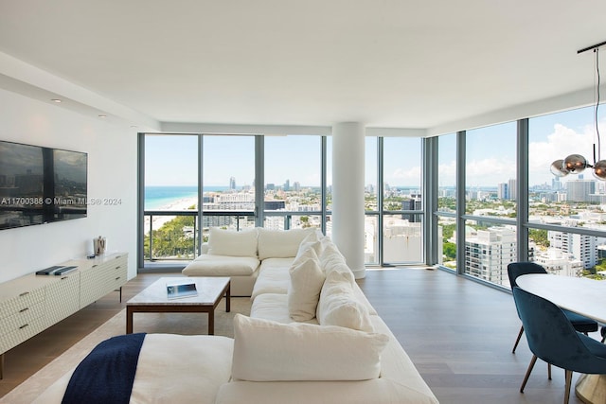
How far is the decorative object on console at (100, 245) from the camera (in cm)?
461.3
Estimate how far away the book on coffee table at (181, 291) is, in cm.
351.8
